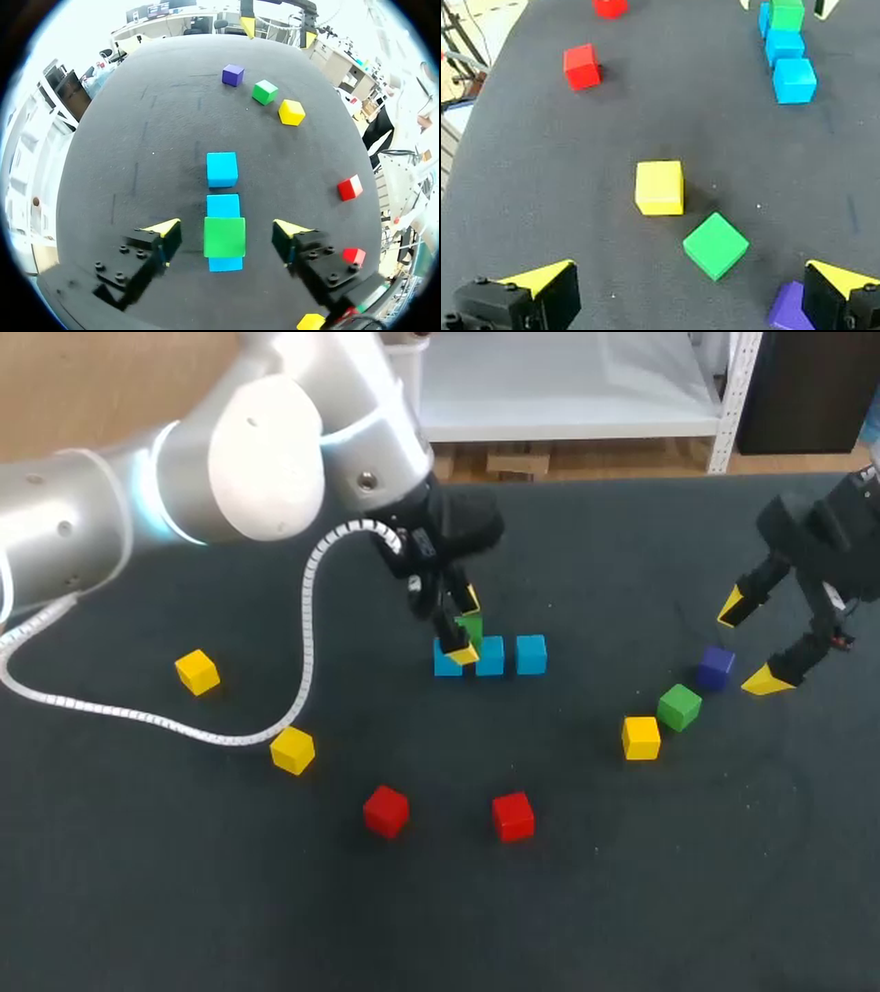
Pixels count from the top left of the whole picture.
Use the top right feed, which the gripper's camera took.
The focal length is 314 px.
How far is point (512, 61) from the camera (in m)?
0.327
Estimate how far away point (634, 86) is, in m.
0.291
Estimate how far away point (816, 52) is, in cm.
30.7
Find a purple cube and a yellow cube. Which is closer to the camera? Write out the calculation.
Purple cube: pixel (793, 312), depth ≈ 16.3 cm
Yellow cube: pixel (658, 188), depth ≈ 20.7 cm
Depths: 16.3 < 20.7
Answer: purple cube
